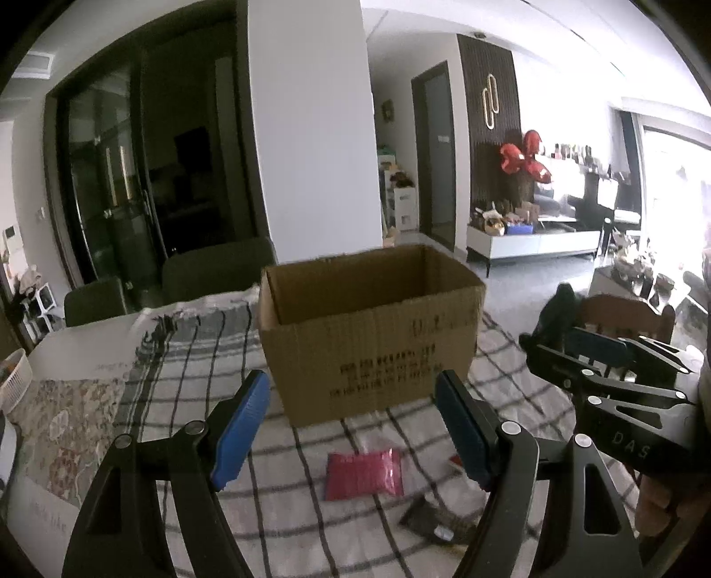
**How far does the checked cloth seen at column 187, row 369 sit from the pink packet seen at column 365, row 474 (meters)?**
0.348

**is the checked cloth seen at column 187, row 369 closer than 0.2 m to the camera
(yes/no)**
No

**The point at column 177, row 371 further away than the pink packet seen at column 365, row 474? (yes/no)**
Yes

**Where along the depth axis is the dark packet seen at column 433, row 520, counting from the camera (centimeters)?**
18.0

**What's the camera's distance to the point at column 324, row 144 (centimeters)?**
117.8

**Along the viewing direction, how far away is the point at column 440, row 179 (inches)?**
111.6

